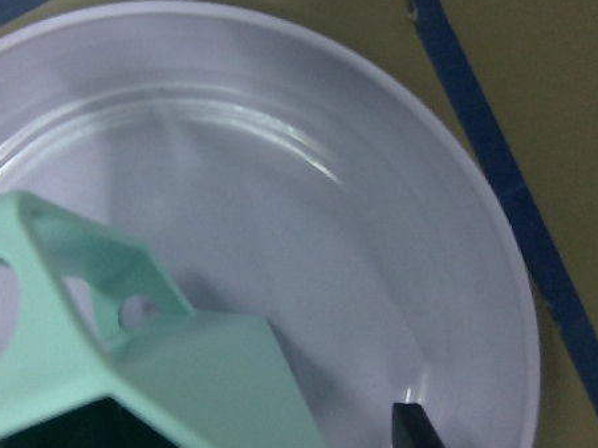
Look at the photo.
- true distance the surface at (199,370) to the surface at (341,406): 3.6 inches
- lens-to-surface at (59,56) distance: 6.6 inches
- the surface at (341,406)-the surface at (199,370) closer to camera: The surface at (199,370)
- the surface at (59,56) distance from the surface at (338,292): 4.1 inches
